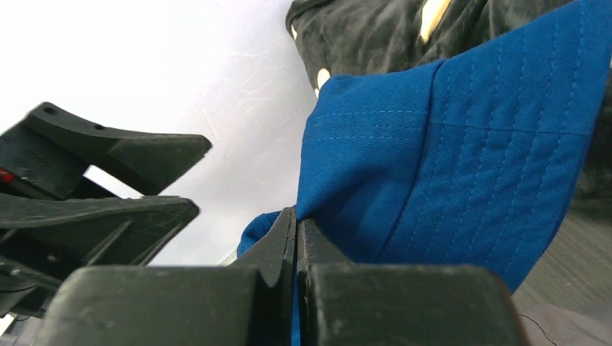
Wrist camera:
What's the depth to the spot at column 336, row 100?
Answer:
I'd estimate 12.4 cm.
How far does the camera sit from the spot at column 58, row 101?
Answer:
Around 55.9 cm.
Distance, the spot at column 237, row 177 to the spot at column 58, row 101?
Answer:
Straight line: 36.6 cm.
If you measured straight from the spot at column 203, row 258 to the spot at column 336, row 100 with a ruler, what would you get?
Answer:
About 82.2 cm.
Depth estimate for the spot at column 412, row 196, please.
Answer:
I'd estimate 11.2 cm.
